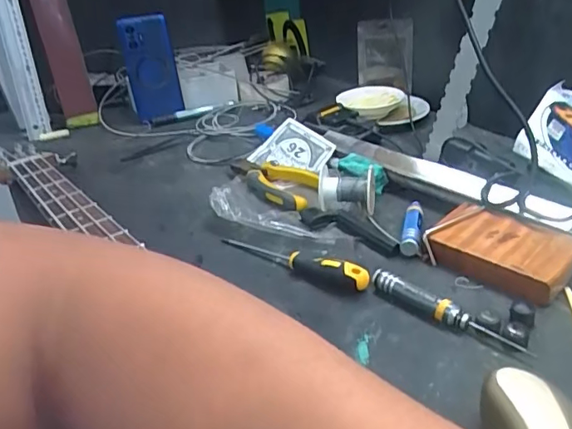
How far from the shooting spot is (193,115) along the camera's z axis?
0.894 m

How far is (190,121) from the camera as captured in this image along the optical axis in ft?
2.863

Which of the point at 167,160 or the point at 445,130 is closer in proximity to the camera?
the point at 445,130

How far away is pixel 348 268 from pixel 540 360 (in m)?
0.165

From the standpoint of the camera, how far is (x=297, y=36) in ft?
3.673

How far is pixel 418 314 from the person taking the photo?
0.421 m

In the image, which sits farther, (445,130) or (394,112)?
(394,112)

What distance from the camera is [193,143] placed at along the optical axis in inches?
32.34

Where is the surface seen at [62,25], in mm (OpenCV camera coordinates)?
(-353, -301, 860)

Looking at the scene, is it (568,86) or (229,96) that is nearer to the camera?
(568,86)

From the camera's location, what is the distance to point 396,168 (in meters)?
0.604

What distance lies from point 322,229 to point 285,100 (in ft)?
1.455

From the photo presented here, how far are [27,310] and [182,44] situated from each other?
88.3 centimetres

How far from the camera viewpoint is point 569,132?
0.521m

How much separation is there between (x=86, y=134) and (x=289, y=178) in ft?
1.422

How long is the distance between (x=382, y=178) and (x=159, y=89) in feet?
1.521

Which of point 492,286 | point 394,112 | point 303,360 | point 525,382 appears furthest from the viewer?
point 394,112

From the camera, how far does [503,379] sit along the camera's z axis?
306 mm

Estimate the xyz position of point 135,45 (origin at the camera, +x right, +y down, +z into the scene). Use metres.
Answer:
(-0.251, -0.284, 0.899)

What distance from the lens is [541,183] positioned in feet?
1.559

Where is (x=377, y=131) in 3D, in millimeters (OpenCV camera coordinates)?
(127, -116, 726)

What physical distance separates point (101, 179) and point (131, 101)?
274 mm

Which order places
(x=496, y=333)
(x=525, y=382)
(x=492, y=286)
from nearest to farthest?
1. (x=525, y=382)
2. (x=496, y=333)
3. (x=492, y=286)
